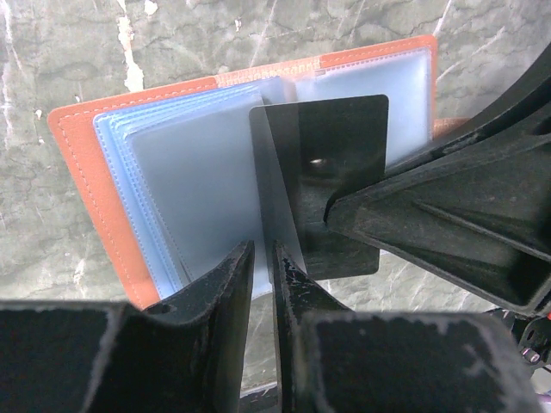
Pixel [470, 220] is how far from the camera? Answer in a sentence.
The depth at pixel [470, 220] is 123mm.
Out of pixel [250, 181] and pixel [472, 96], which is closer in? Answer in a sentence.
Of the two, pixel [250, 181] and pixel [472, 96], the one nearest the camera is pixel [250, 181].
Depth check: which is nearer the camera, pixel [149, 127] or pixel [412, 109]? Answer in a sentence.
From the camera's viewpoint, the closer of pixel [149, 127] and pixel [412, 109] is pixel [149, 127].
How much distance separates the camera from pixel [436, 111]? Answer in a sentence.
Relative to the camera, pixel [436, 111] sits at a depth of 171mm.
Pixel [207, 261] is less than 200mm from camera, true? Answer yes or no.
yes
